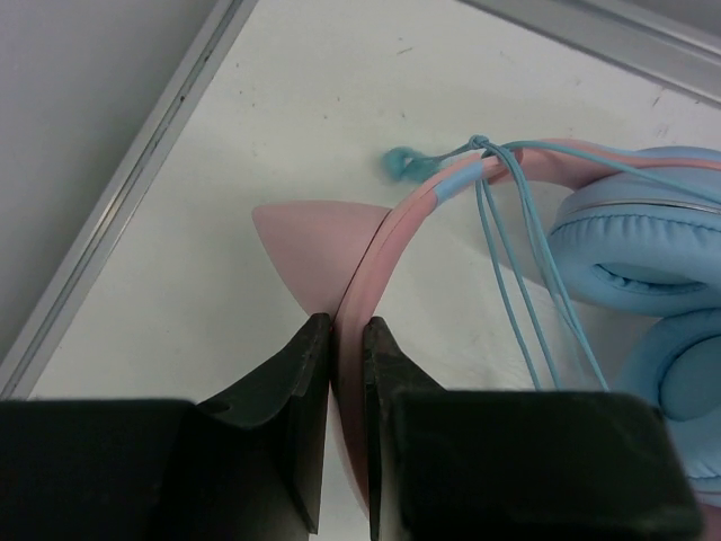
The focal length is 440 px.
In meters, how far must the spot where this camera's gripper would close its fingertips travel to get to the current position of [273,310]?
0.104

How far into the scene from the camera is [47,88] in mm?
287

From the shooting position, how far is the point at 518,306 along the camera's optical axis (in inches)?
9.21

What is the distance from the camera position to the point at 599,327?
0.227m

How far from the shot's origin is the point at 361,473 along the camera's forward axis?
4.91 inches

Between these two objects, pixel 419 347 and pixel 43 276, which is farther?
pixel 43 276

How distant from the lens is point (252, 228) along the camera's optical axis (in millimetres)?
252

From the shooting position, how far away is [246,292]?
247mm

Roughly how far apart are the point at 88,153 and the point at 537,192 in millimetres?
317

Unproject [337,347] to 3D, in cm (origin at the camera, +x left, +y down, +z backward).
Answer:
(0.8, 2.2, -13.3)

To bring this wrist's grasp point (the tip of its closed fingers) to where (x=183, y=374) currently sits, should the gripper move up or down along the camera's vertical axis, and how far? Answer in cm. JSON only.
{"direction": "down", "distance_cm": 3.8}

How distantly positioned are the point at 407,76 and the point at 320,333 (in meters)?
0.192

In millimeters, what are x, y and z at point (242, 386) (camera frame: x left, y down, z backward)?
(24, 22, -88)

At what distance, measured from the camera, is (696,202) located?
0.153 m

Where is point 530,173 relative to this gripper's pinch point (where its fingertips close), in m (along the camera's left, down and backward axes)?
(-0.072, -0.057, -0.025)

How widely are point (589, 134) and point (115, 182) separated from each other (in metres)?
0.280

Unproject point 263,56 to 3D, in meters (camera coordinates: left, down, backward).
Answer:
(0.061, -0.134, -0.267)

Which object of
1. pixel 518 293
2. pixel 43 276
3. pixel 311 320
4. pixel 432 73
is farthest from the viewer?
pixel 43 276

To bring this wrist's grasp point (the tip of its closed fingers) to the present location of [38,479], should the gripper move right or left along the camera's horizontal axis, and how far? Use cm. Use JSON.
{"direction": "left", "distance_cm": 1.7}

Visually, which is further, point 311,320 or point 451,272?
point 451,272

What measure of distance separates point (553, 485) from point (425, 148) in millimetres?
238

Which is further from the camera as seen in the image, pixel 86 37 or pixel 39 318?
pixel 86 37

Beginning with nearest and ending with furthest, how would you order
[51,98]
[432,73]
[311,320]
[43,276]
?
1. [311,320]
2. [432,73]
3. [51,98]
4. [43,276]

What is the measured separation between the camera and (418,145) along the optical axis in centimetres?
25.1

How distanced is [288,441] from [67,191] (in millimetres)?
337

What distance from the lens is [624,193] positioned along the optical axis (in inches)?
6.45

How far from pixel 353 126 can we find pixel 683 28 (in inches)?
8.42
